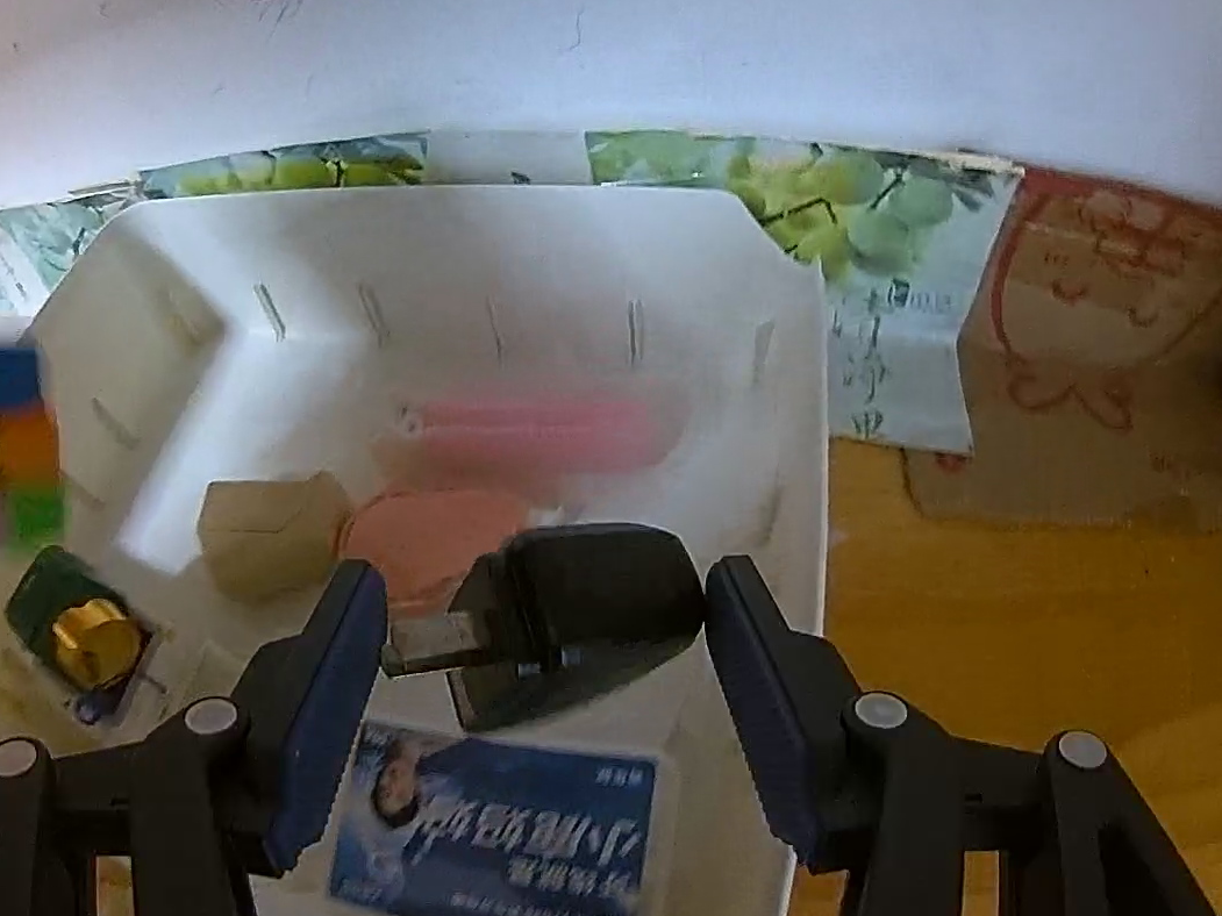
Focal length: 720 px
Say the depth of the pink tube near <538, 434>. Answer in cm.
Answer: Roughly 26.2 cm
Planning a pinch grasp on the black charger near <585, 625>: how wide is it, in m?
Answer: Roughly 0.045 m
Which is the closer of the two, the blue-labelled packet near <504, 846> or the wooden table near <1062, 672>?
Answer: The blue-labelled packet
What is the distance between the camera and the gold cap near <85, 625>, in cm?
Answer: Roughly 19.4 cm
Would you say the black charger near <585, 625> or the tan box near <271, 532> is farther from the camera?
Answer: The tan box
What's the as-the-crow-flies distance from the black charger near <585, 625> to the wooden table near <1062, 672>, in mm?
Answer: Roughly 201 mm
